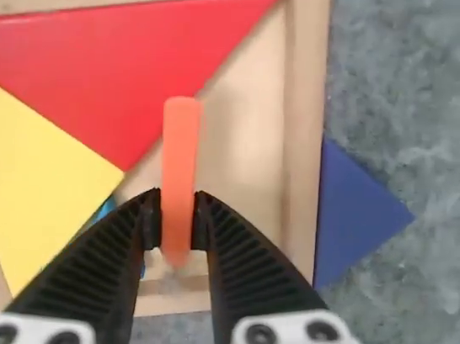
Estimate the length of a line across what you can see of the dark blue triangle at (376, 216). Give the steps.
True span ≈ 3.5 cm
Edge pixels: (319, 213), (411, 219)
Span in the image = √((411 − 319)² + (219 − 213)²) = 92 px
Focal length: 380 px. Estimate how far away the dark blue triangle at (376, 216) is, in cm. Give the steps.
Distance from the camera = focal length × true span ÷ span in the image = 380 × 3.5 ÷ 92 = 14.5 cm
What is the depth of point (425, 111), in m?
0.13
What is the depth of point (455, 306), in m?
0.17
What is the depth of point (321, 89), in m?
0.12
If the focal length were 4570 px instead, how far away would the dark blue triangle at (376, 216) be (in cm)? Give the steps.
Distance from the camera = focal length × true span ÷ span in the image = 4570 × 3.5 ÷ 92 = 173.9 cm
